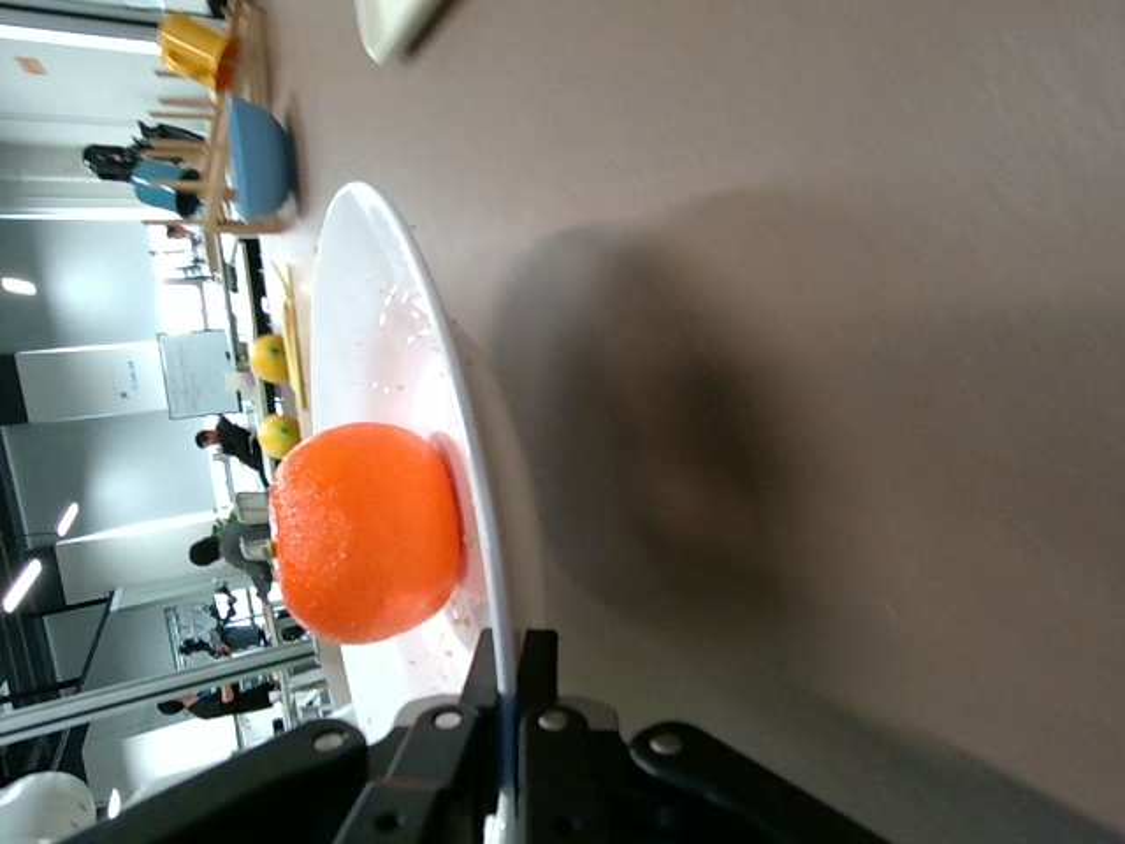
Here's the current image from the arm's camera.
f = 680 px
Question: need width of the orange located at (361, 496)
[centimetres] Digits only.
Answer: 5.7

